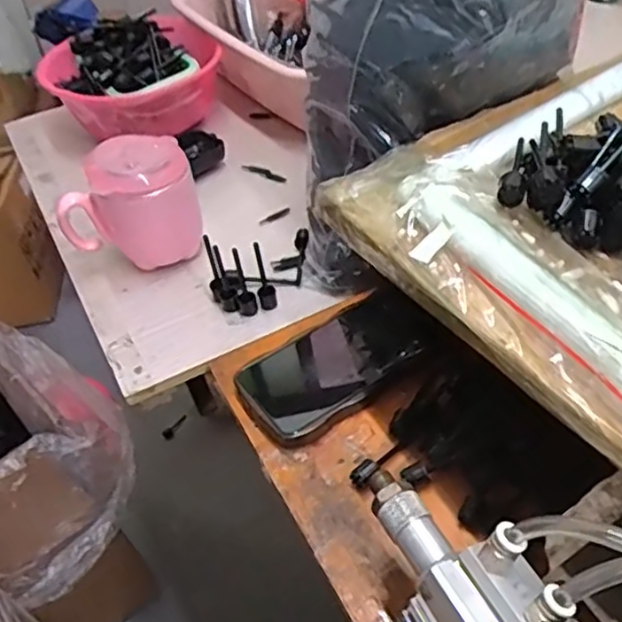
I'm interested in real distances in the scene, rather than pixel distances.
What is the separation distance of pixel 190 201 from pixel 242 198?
9.9cm

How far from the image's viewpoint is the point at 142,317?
0.568 metres

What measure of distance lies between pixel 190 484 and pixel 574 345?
1.057m

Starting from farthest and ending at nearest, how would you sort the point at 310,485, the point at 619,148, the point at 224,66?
the point at 224,66
the point at 310,485
the point at 619,148

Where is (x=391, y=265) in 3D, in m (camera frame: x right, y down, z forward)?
(0.046, -0.026, 0.382)

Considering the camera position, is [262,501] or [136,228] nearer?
[136,228]

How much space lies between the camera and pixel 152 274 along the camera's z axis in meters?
0.606

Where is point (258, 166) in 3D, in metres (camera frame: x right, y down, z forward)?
(-0.052, -0.145, 0.697)

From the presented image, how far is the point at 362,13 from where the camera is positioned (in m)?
0.461

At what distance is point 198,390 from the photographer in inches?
56.26

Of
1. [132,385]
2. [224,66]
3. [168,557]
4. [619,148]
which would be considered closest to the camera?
[619,148]

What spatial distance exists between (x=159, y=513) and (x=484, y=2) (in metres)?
1.033

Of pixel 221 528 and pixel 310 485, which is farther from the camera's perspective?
pixel 221 528

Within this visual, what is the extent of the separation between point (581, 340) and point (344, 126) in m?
0.278

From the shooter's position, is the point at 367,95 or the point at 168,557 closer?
the point at 367,95

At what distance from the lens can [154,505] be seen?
1.218 meters

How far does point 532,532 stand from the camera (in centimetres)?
27.0

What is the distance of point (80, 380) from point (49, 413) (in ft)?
0.742

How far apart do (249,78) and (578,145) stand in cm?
61.2

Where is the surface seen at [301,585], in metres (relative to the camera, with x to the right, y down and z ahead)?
(-0.015, 0.449, 1.086)

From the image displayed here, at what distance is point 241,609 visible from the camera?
42.60 inches

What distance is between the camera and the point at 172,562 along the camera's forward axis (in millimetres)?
1138

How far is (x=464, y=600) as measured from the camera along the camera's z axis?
27.0cm
